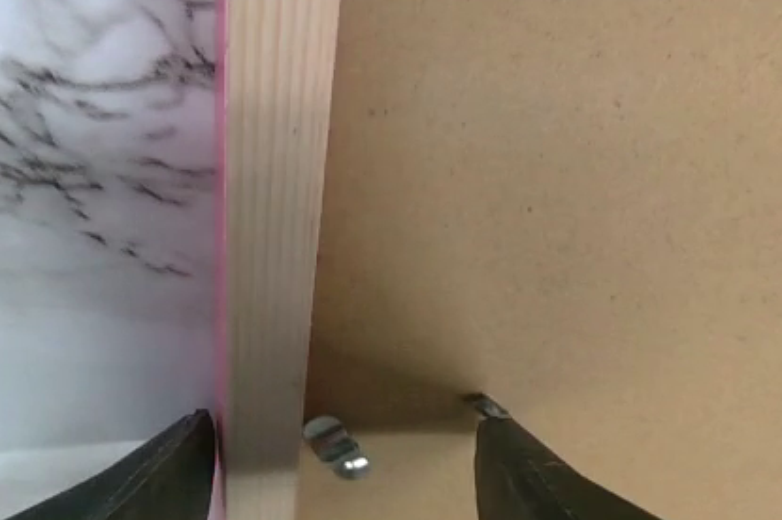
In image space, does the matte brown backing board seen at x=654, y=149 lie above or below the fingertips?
In the image, the matte brown backing board seen at x=654, y=149 is above the fingertips.
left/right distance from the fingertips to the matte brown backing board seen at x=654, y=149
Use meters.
0.057 meters right.
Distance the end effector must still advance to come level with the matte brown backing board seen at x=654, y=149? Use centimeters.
Close to 3.4 centimeters.
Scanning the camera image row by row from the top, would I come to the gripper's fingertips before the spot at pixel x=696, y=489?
Yes.
